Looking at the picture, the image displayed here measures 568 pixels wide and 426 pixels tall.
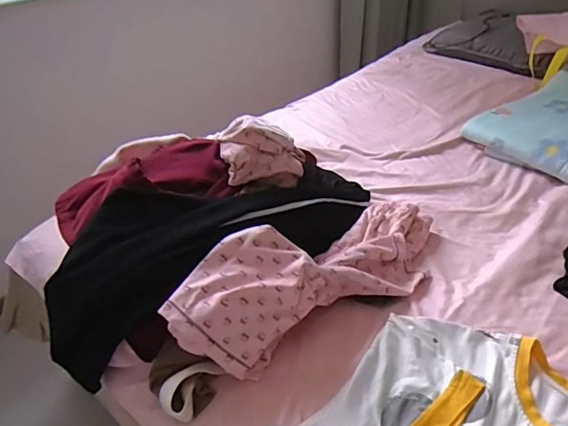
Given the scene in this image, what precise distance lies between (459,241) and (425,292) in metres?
0.169

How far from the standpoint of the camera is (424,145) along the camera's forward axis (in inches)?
48.05

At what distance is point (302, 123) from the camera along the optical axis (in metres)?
1.278

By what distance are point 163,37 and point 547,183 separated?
1318mm

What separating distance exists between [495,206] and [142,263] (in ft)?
2.292

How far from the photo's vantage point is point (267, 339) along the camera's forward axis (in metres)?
0.684

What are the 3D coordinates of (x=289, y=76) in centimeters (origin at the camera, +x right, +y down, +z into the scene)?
(2.5, -58.5, 201.3)

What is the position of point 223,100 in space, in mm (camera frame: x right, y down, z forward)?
(-249, -462, 1936)

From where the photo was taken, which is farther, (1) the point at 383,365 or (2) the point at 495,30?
(2) the point at 495,30

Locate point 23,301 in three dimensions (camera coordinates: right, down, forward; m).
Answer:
(-0.604, 0.204, 1.092)

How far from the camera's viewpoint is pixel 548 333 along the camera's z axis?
27.47 inches

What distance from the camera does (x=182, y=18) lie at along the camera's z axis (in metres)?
1.667

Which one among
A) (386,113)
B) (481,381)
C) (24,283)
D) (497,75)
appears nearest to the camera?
(481,381)

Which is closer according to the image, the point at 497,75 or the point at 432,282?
the point at 432,282

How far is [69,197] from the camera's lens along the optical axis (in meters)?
0.889

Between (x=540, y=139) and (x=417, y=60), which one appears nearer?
(x=540, y=139)

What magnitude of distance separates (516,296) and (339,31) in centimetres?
157.5

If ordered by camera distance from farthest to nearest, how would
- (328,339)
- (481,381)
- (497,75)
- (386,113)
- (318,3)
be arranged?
(318,3) → (497,75) → (386,113) → (328,339) → (481,381)

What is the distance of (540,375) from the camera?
25.33 inches

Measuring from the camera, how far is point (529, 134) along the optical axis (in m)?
1.074

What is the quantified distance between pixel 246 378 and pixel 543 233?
60.2 cm

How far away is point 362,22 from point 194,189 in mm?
1544

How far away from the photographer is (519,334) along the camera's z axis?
0.674 metres
